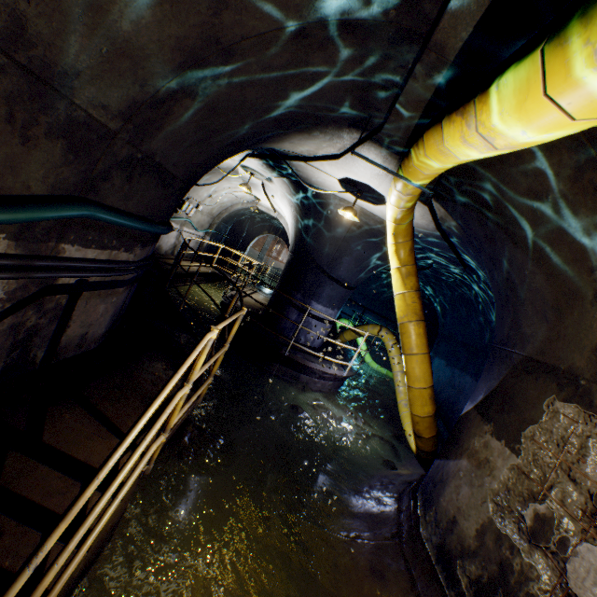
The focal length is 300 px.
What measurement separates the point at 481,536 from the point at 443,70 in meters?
4.18

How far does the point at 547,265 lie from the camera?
3021mm

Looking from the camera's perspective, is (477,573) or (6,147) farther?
(477,573)

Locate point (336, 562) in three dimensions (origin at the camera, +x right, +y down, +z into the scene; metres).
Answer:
(0.43, 3.01, 3.40)

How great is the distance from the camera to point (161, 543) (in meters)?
2.88

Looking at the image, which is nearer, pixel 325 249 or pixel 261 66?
pixel 261 66

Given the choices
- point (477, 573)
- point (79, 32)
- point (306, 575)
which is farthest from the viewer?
point (306, 575)

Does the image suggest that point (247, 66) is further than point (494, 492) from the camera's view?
No

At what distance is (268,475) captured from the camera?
14.6 feet

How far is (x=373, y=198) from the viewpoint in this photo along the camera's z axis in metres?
5.60

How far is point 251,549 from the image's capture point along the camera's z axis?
3250mm

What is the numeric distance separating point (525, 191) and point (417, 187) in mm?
1016

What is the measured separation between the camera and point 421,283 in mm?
13141

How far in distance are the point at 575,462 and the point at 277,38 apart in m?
4.10

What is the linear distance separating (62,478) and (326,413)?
17.1 ft

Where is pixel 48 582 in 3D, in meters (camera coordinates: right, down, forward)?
(-1.17, 1.33, 1.40)

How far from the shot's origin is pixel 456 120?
1.75 metres

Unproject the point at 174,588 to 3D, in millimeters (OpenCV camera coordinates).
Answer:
(-1075, 2519, 2596)

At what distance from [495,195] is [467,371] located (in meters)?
7.88

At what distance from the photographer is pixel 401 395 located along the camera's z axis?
347 inches

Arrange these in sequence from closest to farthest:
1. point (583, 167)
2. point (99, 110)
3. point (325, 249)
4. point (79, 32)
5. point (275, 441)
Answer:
point (79, 32) < point (99, 110) < point (583, 167) < point (275, 441) < point (325, 249)

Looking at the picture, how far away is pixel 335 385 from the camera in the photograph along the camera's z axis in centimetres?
862

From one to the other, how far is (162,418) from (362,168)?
423 centimetres
